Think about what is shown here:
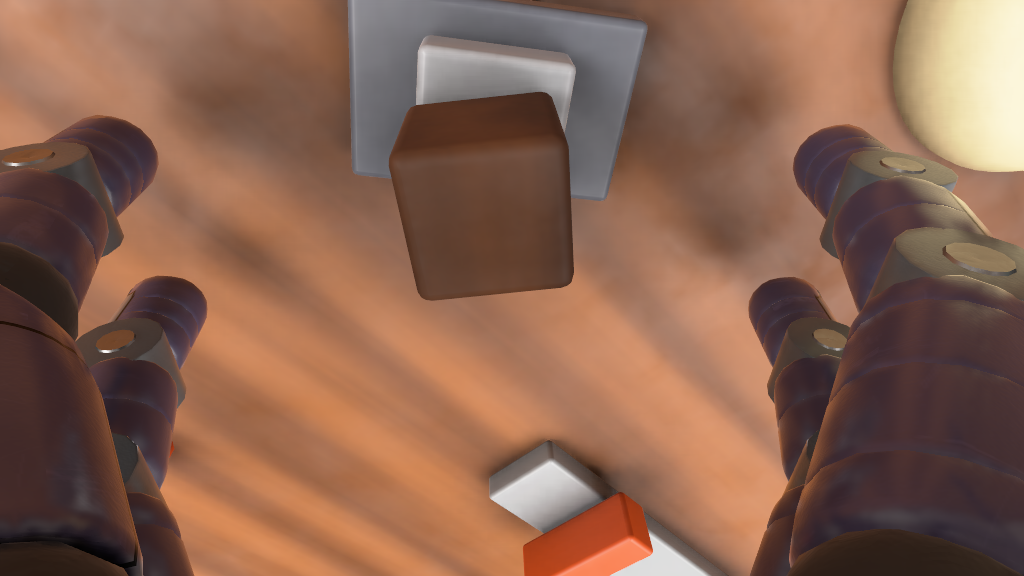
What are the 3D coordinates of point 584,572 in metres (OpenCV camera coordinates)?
(0.029, 0.113, 0.226)

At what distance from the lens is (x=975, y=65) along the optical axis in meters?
0.14

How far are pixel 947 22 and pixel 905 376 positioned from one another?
0.412 ft

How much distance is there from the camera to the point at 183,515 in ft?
0.83

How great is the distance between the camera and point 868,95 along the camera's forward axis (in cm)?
16.0

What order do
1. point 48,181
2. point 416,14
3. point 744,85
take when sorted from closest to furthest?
point 48,181 → point 416,14 → point 744,85

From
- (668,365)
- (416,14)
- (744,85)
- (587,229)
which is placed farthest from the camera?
(668,365)

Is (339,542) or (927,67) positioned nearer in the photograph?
(927,67)

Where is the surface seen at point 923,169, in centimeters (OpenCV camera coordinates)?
(8.1, -2.3, 11.2)

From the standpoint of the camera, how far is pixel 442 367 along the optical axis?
0.691 ft

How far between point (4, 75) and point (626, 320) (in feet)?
0.64

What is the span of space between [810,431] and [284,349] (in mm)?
167

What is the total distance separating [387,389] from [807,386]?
0.476 ft

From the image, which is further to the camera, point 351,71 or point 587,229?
point 587,229

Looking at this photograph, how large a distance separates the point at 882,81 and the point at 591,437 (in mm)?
158

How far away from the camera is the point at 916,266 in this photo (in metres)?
0.08

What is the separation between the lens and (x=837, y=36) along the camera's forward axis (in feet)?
0.50

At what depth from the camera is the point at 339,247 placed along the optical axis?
181 millimetres

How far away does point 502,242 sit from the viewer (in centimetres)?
11.4

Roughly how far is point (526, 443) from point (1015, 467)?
0.20 m

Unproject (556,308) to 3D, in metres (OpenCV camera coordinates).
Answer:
(0.015, 0.007, 0.198)

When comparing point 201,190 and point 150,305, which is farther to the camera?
point 201,190

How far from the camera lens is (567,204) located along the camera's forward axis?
111 millimetres
